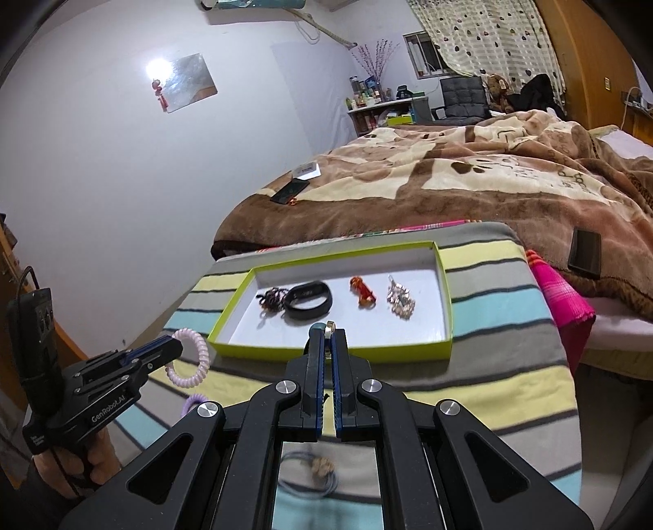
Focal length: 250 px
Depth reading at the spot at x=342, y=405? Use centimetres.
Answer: About 7.3 centimeters.
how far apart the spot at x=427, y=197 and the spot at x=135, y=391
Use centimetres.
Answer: About 66.5 centimeters.
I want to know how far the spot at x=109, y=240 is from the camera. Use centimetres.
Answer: About 104.6 centimeters.
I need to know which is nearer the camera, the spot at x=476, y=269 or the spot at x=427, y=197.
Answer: The spot at x=476, y=269.
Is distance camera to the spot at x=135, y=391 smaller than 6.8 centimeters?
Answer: Nope.
